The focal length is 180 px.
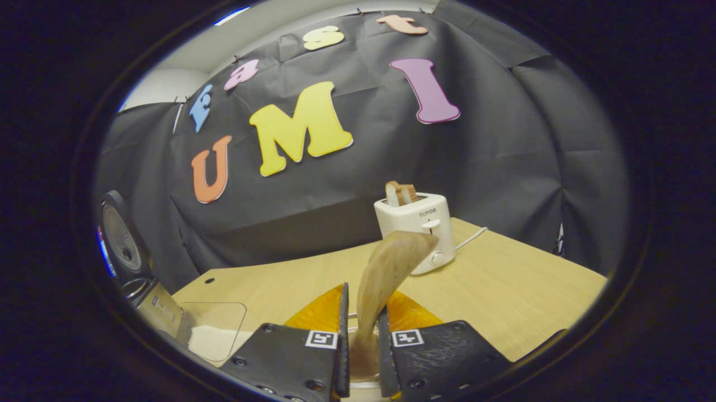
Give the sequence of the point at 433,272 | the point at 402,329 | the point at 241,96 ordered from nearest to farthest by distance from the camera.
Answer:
1. the point at 402,329
2. the point at 433,272
3. the point at 241,96

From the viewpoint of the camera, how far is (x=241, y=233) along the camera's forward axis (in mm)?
692

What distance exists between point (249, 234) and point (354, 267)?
0.50 metres

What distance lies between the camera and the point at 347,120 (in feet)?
1.71

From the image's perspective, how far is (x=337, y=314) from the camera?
0.10 meters

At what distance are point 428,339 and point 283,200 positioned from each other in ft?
2.13

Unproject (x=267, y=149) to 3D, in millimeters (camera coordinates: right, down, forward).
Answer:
(-332, -290, 595)

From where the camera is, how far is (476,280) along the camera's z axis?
27.0cm

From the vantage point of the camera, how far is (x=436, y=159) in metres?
0.52

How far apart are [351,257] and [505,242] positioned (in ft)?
1.46

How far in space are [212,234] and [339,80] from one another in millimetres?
983

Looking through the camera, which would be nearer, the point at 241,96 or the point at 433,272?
the point at 433,272

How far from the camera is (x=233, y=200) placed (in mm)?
664

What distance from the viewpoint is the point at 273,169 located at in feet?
2.00

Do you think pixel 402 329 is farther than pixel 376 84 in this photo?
No

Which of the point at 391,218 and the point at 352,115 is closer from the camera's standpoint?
the point at 391,218

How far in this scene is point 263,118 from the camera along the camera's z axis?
0.57m

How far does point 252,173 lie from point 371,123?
493 mm

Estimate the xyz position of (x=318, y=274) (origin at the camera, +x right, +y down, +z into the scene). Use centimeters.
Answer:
(-10.3, 18.0, 48.4)

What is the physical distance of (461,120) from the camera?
1.482 ft

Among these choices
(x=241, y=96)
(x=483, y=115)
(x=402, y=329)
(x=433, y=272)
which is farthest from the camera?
(x=241, y=96)

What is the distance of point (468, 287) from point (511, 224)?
46.0 cm

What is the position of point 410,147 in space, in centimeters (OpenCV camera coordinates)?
(17.0, -24.5, 51.4)
